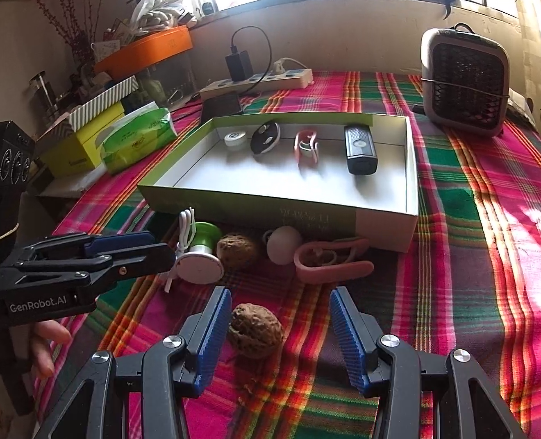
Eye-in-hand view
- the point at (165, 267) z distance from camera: 0.15 metres
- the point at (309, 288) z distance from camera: 0.15 metres
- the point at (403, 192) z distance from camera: 0.19 metres
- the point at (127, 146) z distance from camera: 0.35 metres
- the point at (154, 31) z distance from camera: 0.43 metres
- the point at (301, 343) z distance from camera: 0.13 metres
